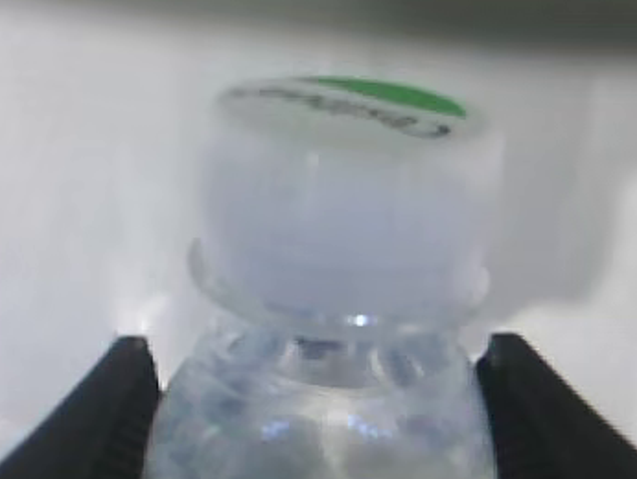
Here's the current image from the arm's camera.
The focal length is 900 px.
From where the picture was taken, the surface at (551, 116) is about 119mm away.
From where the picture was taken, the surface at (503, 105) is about 119mm away.
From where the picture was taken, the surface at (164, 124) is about 124mm away.
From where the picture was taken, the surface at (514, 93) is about 118mm away.
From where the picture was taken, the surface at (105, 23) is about 119mm away.
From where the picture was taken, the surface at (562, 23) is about 114mm away.
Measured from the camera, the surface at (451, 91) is 119mm away.
